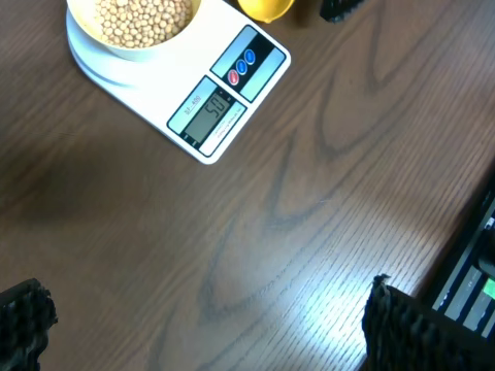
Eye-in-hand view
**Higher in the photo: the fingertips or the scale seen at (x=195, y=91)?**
the scale seen at (x=195, y=91)

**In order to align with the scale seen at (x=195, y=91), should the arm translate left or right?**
left

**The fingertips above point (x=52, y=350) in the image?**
yes

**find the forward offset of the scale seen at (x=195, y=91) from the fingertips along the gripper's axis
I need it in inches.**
11.0

